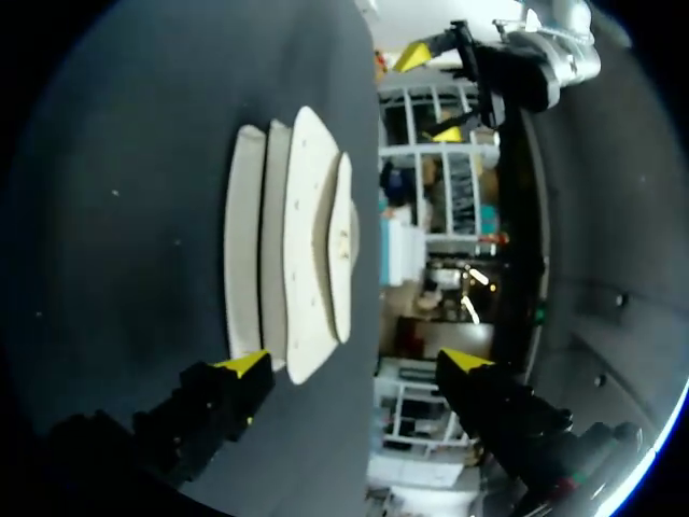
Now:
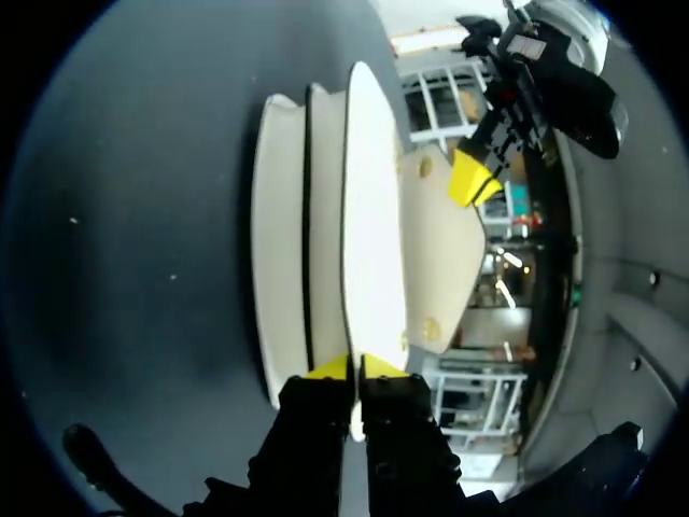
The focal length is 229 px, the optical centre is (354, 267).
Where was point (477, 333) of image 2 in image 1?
[439, 345]
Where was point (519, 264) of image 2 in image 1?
[485, 281]
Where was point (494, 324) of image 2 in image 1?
[457, 338]
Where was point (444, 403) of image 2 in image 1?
[403, 412]
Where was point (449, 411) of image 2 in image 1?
[408, 420]
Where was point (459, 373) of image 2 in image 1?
[419, 383]
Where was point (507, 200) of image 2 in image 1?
[476, 219]
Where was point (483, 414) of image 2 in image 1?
[444, 424]
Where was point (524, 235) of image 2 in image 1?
[492, 253]
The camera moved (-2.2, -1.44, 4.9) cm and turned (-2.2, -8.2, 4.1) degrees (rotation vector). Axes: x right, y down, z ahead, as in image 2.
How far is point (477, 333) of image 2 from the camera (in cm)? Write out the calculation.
In image 1: (439, 345)
Lens distortion: too large to triangulate
Depth by eye ≈ 369.0 cm
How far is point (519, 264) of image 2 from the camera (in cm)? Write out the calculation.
In image 1: (485, 281)
Lens distortion: too large to triangulate
Depth by eye ≈ 315.8 cm
